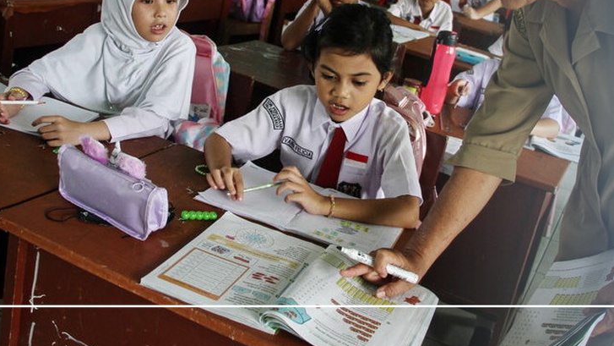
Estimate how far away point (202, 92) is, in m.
1.76
